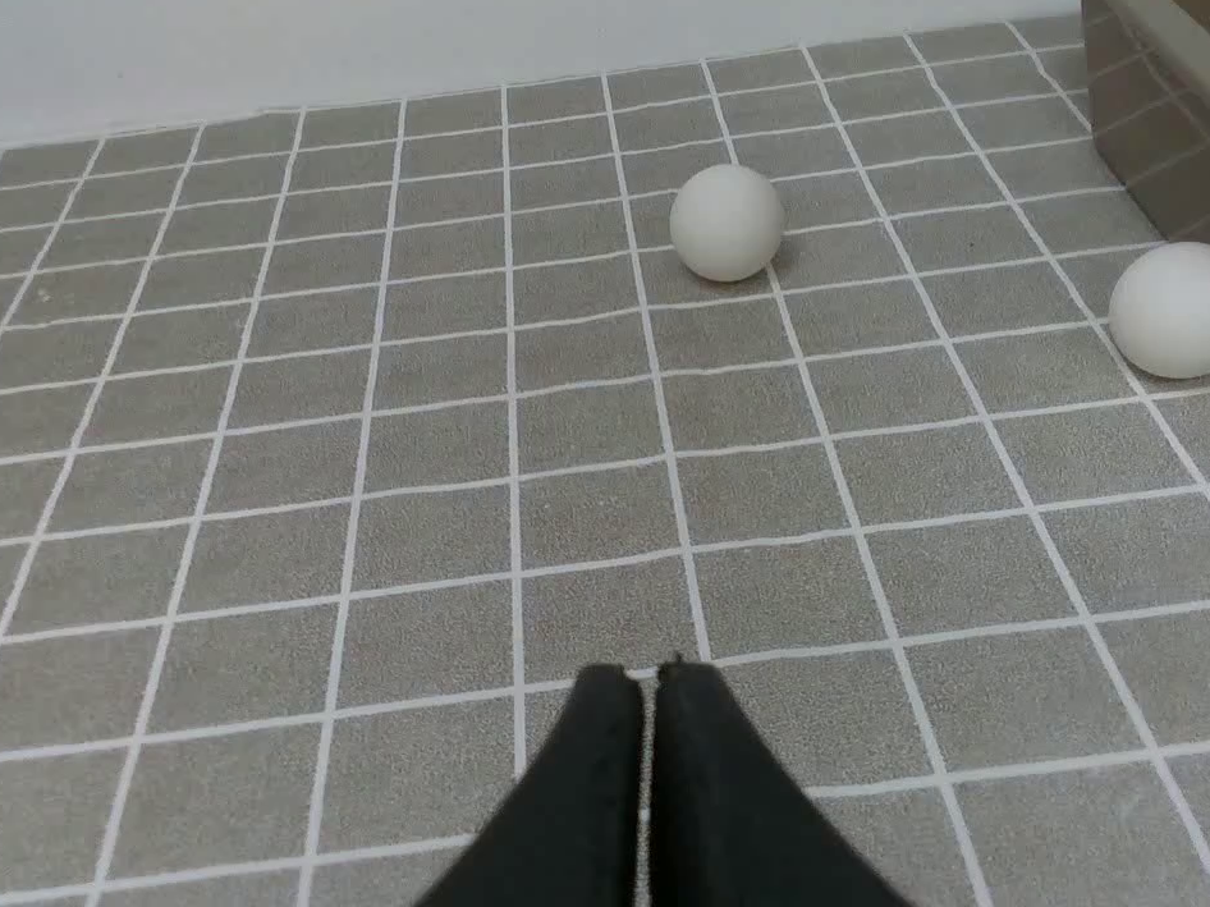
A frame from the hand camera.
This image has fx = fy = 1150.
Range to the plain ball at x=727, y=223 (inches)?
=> 15.4
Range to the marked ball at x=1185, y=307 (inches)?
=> 13.0
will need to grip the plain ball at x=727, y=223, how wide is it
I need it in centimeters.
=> 4.0
